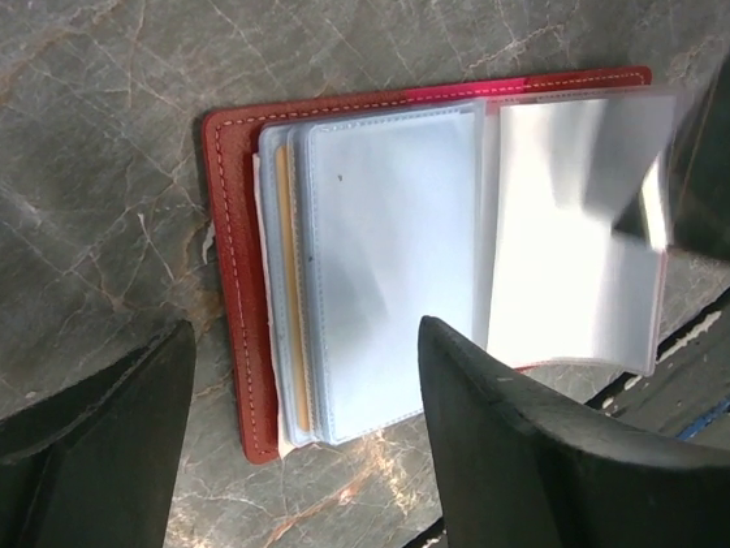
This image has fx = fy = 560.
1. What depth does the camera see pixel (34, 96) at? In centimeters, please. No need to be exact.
11
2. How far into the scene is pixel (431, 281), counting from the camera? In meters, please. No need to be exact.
0.17
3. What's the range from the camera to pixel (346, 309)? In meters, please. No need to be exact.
0.16
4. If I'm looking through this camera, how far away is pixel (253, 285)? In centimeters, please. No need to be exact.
15
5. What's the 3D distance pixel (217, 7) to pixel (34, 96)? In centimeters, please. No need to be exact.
5
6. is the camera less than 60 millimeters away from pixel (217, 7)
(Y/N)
N
